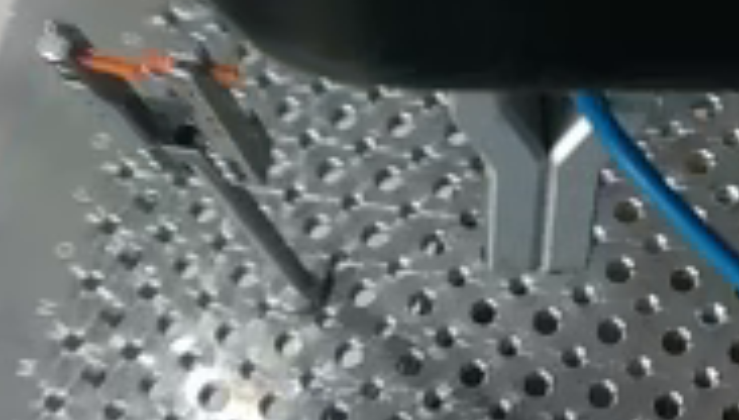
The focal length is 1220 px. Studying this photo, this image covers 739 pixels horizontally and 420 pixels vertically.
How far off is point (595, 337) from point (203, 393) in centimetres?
12.5

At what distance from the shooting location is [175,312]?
0.41 m

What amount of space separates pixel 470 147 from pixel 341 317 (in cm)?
7.0

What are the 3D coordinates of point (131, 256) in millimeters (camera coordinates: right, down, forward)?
(-79, 15, 417)

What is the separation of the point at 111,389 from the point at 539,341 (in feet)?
0.45

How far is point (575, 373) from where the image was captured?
374mm

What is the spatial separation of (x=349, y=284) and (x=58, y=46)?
6.48 inches

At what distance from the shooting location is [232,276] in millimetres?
406

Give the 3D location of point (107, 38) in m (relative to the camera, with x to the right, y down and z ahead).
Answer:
(-0.094, -0.062, 0.445)

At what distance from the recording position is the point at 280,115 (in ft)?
1.39

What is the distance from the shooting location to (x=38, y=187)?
0.43 metres

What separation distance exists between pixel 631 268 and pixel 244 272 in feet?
0.41

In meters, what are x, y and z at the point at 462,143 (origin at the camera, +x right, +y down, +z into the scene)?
(0.031, -0.022, 0.407)

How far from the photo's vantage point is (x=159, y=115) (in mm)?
285

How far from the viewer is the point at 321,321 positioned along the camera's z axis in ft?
1.30

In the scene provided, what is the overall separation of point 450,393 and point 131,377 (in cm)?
10.3

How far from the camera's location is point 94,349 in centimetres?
40.5

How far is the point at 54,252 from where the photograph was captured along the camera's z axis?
41.9 cm
